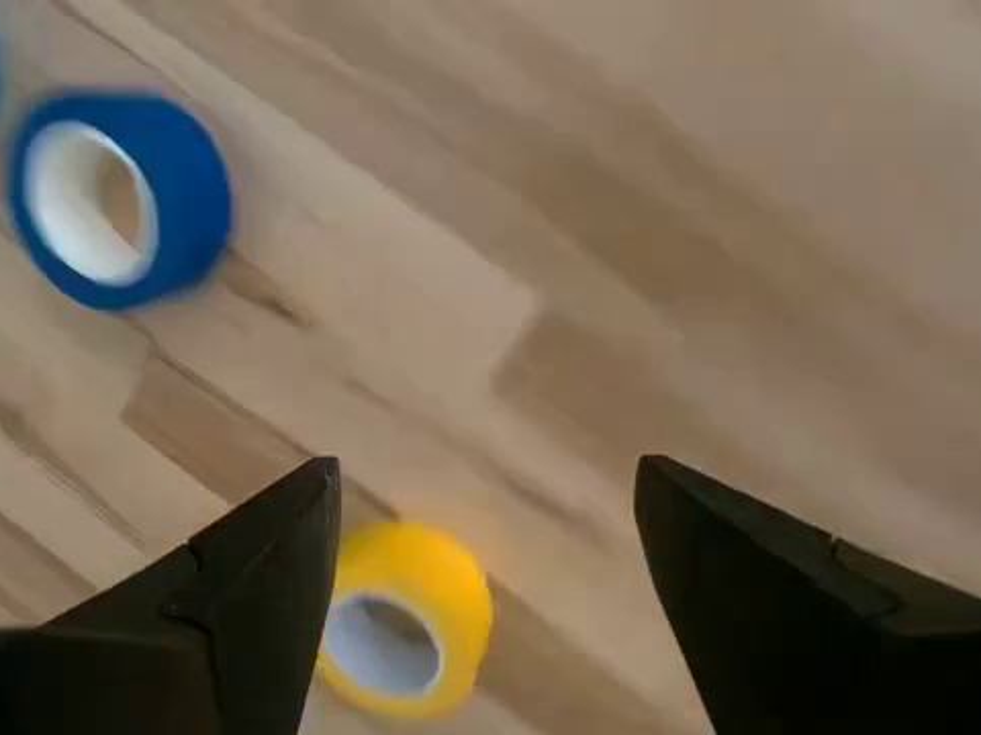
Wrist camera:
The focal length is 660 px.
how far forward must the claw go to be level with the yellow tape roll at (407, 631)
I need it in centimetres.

6.9 cm

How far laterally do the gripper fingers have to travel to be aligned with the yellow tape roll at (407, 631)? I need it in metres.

0.020 m to the left

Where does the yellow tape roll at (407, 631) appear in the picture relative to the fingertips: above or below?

below

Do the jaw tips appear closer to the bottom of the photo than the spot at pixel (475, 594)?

no

